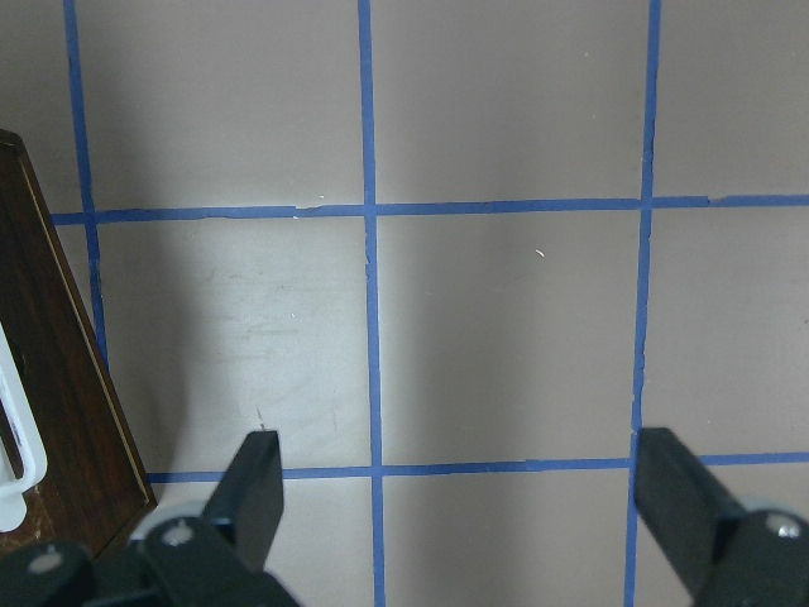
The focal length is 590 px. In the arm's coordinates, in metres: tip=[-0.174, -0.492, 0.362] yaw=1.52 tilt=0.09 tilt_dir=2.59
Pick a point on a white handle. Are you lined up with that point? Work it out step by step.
White handle: at (13, 395)
Going straight down, the gripper lands at: (419, 294)
Gap right in the image ≈ -0.247 m
Gap up in the image ≈ -0.036 m
Image right, in the arm's axes = (cos(yaw), sin(yaw)) = (cos(1.52), sin(1.52)) = (0.051, 0.999)
Image up, in the arm's axes = (-sin(yaw), cos(yaw)) = (-0.999, 0.051)
Move = gap right × image right + gap up × image up = -0.247 × (0.051, 0.999) + (-0.036) × (-0.999, 0.051) = (0.023, -0.249) m
Goal = tip + move = (-0.174, -0.492) + (0.023, -0.249) = (-0.151, -0.741) m
Length of the move = √(0.023² + (-0.249)²) = 0.250 m
Lined up (within 0.02 m)? 0.250 ≥ 0.02, so no
